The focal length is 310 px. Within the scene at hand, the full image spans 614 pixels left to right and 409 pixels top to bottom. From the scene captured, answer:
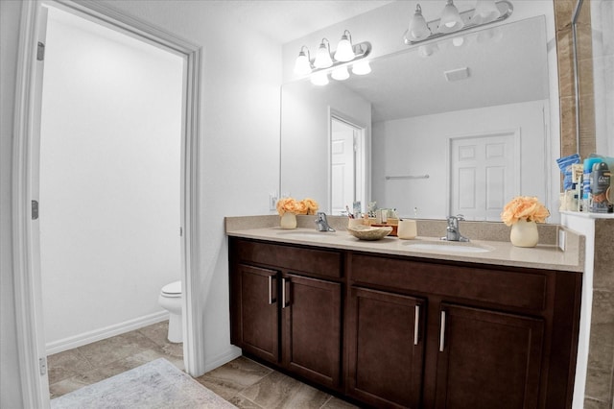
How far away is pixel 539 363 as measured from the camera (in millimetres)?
1121

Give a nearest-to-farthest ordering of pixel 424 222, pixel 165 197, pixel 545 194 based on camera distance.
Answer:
pixel 545 194, pixel 424 222, pixel 165 197

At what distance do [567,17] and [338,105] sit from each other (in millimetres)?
1304

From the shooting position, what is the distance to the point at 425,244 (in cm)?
168

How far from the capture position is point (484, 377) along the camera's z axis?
1.22 metres

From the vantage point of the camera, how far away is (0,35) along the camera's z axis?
1258 millimetres

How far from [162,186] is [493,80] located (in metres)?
2.69

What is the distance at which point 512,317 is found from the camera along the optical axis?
1166 mm

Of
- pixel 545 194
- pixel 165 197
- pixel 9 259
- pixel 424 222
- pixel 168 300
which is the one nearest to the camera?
pixel 9 259

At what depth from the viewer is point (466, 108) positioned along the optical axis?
1.77 meters

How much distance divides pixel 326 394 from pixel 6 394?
1.47m

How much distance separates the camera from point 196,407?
1625mm

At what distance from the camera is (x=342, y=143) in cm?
229

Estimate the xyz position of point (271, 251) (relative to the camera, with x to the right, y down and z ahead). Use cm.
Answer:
(-22, 28, 189)

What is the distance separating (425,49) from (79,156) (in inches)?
99.7

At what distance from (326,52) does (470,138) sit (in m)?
1.15

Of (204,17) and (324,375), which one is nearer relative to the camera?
(324,375)

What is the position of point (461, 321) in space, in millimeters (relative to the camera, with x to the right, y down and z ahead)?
(632, 476, 1266)

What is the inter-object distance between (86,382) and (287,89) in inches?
94.1

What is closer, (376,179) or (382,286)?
(382,286)

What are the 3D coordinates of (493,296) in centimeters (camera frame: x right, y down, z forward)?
(72, 35, 120)

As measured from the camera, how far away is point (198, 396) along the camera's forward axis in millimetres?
1726

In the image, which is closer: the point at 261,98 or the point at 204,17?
the point at 204,17
